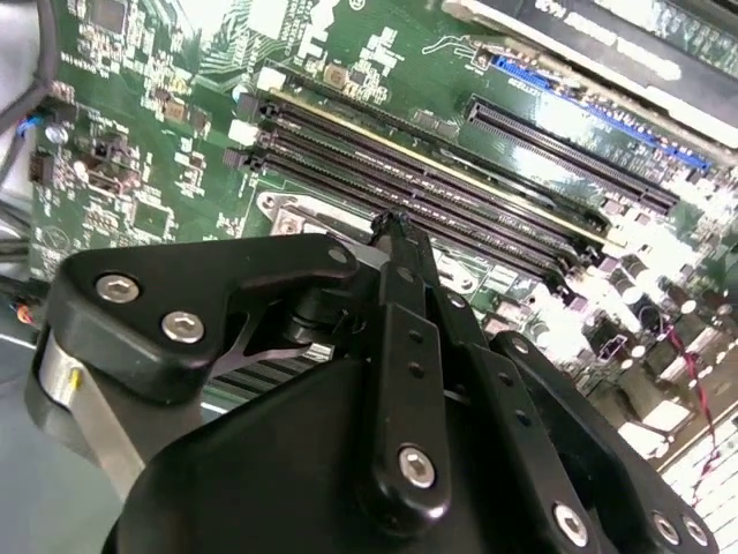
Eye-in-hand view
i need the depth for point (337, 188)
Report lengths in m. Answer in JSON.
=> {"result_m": 0.19}
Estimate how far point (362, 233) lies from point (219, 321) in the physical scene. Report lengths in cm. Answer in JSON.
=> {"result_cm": 13}
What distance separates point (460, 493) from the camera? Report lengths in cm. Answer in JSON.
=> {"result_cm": 7}
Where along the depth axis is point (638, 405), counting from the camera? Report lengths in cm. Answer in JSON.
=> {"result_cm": 21}
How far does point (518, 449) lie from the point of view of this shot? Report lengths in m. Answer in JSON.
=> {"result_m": 0.07}
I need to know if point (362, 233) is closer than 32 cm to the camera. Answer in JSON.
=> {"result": true}
